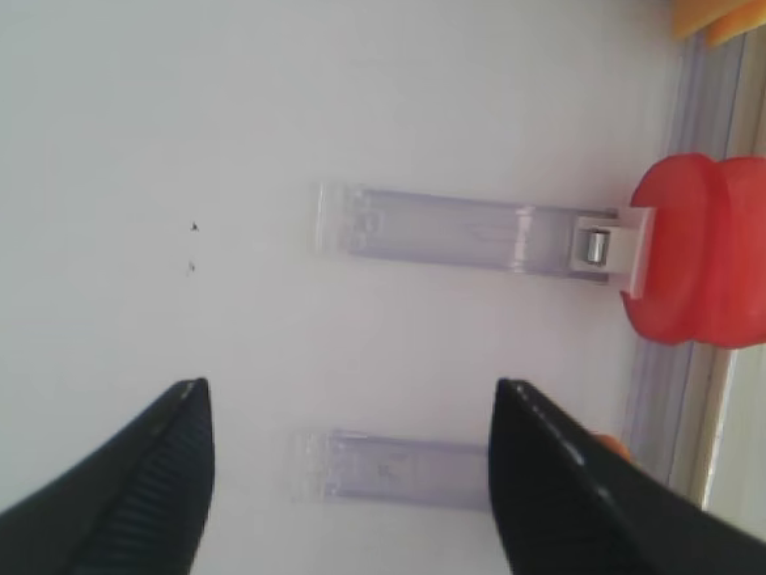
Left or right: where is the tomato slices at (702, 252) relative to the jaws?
right

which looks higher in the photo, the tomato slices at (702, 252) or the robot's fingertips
the tomato slices at (702, 252)

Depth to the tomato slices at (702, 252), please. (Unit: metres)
~0.239 m

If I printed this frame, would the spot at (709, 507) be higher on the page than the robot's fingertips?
no

